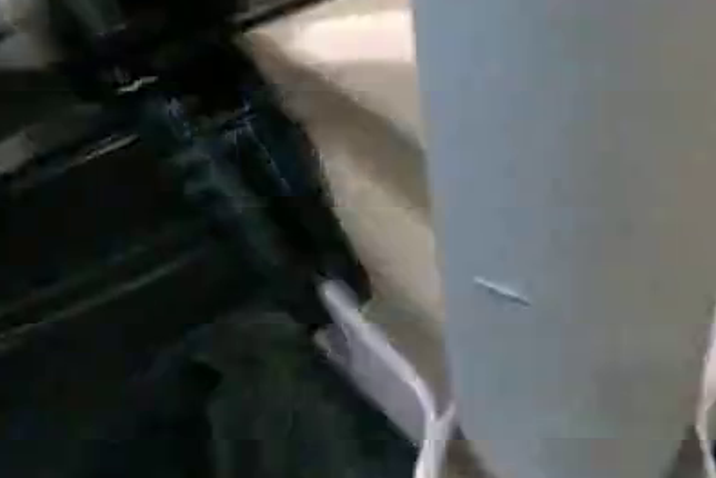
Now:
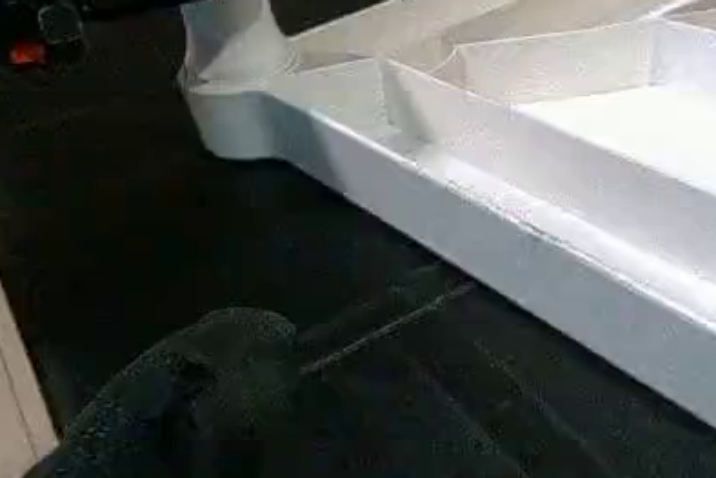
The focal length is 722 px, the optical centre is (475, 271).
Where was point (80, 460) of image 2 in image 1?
on the gripper
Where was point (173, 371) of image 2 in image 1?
on the gripper
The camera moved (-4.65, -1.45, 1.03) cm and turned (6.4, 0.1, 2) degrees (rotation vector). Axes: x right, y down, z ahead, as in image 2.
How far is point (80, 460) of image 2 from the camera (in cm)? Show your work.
Match in image 1: it moves with the camera, so can't triangulate
Estimated depth ≈ 6.4 cm
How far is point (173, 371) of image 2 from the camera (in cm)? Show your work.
Match in image 1: it moves with the camera, so can't triangulate
Estimated depth ≈ 7.4 cm
